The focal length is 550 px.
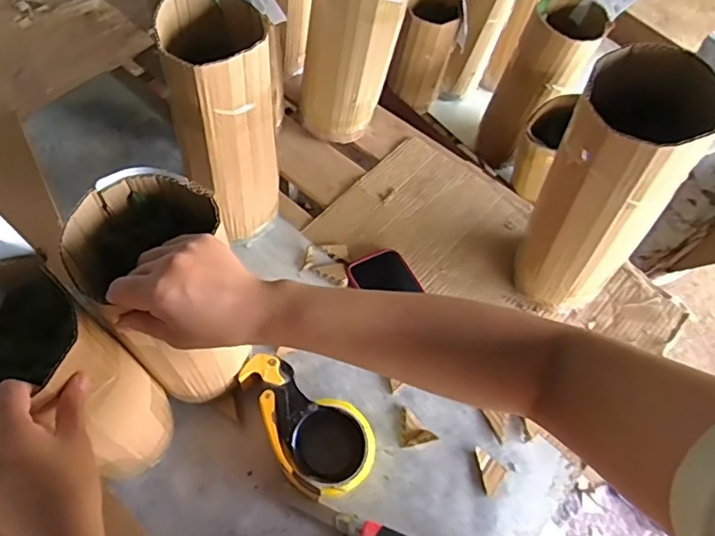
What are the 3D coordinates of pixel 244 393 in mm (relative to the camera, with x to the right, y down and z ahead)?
(-138, 152, 649)

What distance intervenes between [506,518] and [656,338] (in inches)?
11.75

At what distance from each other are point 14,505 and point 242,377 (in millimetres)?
327

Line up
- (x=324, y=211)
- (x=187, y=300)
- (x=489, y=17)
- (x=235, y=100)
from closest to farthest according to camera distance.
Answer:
(x=187, y=300) < (x=235, y=100) < (x=324, y=211) < (x=489, y=17)

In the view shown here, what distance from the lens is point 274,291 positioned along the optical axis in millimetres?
368

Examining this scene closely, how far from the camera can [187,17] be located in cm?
55.4

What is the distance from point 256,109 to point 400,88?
30.24 inches

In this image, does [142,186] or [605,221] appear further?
[605,221]

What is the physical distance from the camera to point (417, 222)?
2.636 ft

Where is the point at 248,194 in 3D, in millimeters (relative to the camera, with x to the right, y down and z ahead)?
(-137, -90, 663)

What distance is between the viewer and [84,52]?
182.6cm

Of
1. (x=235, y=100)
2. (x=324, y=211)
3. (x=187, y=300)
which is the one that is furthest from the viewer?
(x=324, y=211)

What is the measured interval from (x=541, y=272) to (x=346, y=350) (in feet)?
1.22

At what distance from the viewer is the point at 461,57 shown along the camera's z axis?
1232 mm

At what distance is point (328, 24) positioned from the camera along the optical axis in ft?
2.20

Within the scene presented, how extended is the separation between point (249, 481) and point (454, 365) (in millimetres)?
349

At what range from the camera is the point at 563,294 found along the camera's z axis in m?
0.69

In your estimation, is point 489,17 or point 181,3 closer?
point 181,3

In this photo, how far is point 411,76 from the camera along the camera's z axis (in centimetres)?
121.7

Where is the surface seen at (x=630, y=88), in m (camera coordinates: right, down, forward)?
(0.242, -0.163, 0.531)

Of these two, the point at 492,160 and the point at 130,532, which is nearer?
the point at 130,532

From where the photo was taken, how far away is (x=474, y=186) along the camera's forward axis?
830 millimetres

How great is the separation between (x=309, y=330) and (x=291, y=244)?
1.346 feet
